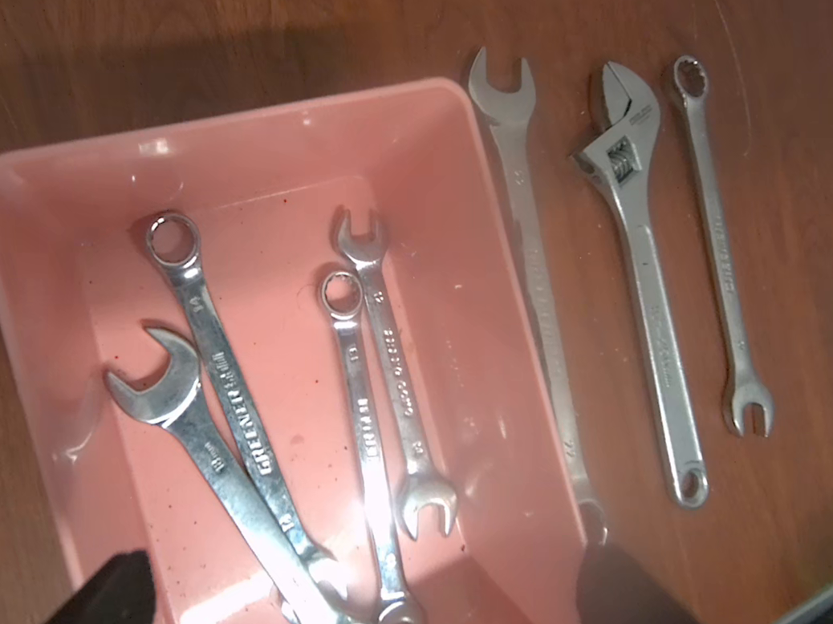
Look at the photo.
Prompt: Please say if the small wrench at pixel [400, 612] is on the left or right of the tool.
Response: right

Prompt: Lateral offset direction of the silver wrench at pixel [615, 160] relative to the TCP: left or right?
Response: right

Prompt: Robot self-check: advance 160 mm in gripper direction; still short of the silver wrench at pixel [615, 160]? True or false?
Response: True.

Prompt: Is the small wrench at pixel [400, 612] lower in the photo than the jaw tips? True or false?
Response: True.

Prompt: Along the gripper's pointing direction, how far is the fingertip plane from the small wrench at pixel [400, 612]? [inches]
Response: 3.5

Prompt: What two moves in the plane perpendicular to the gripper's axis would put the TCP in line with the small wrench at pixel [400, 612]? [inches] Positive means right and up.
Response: (0.5, -6.4)

